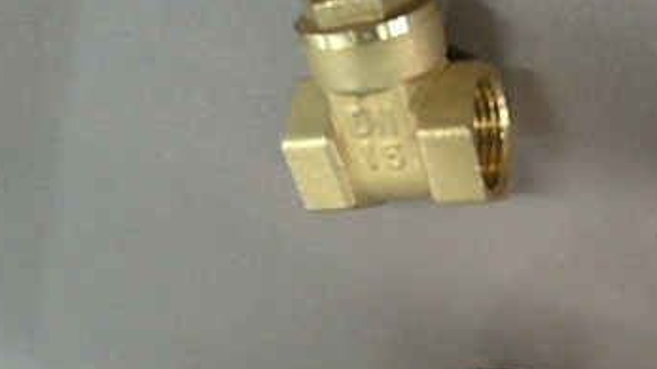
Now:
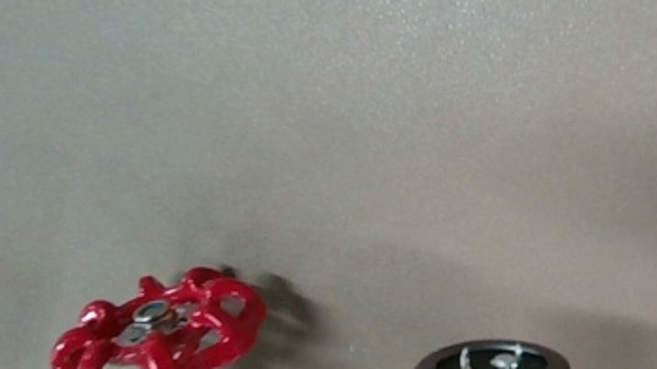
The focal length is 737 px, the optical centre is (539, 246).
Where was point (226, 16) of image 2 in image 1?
out of view
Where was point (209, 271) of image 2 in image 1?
out of view
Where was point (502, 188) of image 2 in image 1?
out of view
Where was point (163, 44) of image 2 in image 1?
out of view
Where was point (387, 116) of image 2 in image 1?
out of view
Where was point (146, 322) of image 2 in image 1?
out of view
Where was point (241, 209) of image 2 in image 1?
out of view
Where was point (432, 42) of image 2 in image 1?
out of view
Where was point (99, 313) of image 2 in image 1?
out of view
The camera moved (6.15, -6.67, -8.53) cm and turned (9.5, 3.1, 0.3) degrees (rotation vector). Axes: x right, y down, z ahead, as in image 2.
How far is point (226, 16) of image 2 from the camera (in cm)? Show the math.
Match in image 1: out of view, so can't triangulate
Depth by eye ~ 19.9 cm
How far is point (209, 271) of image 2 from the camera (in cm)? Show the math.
Match in image 1: out of view, so can't triangulate
Depth by eye ~ 20.8 cm
